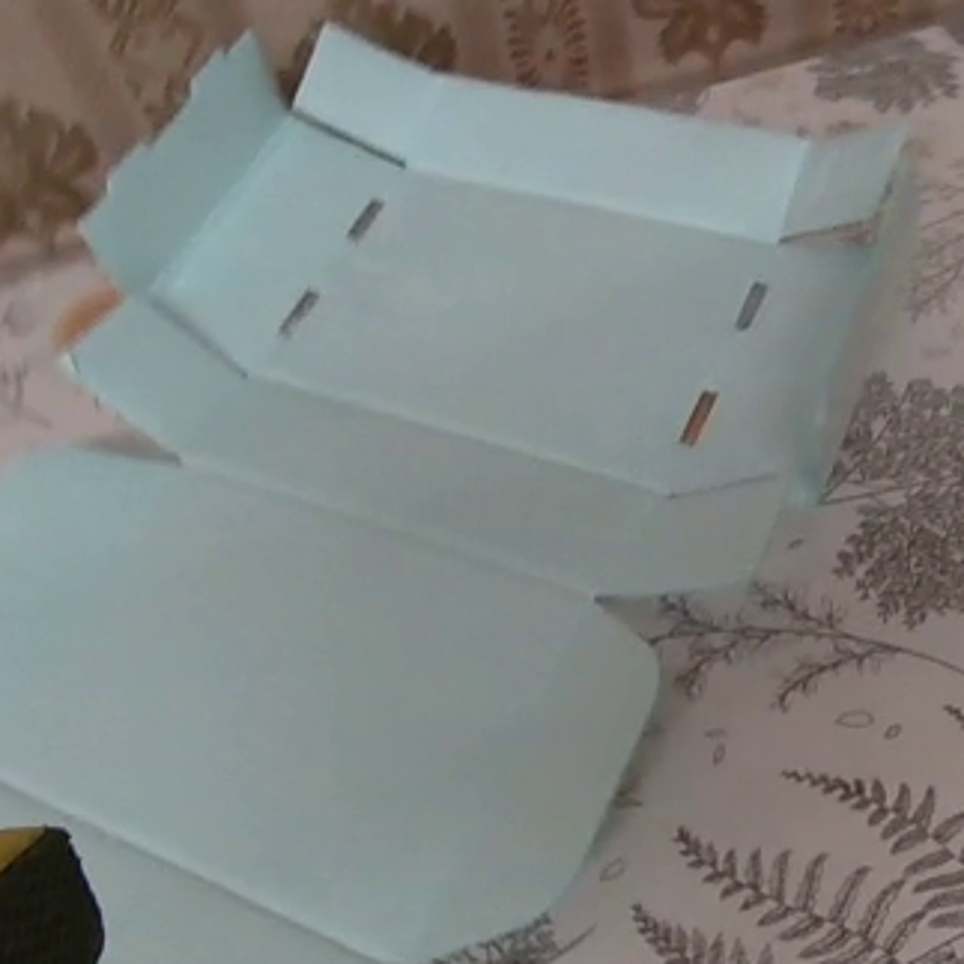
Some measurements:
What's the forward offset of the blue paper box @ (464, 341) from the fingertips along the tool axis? 0.290 metres
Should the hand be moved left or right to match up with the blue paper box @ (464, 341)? left
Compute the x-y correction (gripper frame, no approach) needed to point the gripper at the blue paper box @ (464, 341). left: 0.060 metres; down: 0.063 metres
